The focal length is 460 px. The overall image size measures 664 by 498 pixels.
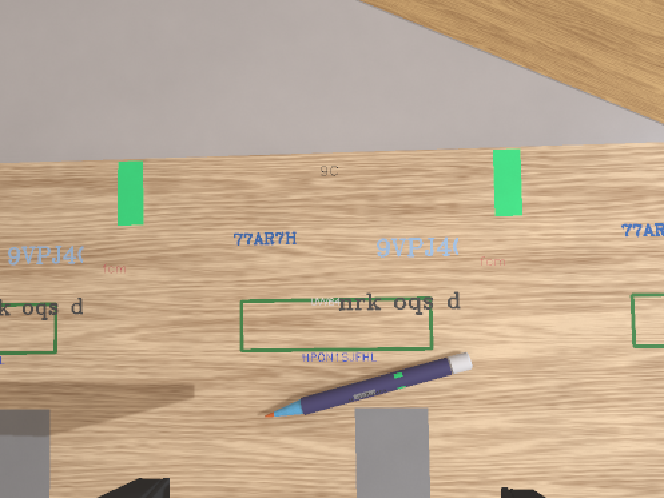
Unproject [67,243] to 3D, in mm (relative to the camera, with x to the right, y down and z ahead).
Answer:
(-159, -3, 285)

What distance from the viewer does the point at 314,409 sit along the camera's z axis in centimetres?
25.6

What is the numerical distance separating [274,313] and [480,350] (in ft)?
0.395

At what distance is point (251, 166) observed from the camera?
27.4cm

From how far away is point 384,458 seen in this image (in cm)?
26.0

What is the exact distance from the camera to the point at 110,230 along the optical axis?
0.927ft

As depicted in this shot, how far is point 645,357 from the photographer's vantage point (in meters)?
0.245

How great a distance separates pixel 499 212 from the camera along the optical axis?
0.842ft

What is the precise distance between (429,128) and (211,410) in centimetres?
20.8

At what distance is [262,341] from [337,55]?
175mm

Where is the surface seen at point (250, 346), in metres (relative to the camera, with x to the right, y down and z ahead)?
(-0.047, 0.057, 0.271)

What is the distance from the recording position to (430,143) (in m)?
0.264

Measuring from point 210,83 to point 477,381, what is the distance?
23.6 cm

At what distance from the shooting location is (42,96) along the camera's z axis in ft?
0.957

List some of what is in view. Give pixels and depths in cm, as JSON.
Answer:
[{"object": "pen", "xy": [377, 386], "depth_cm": 25.2}]
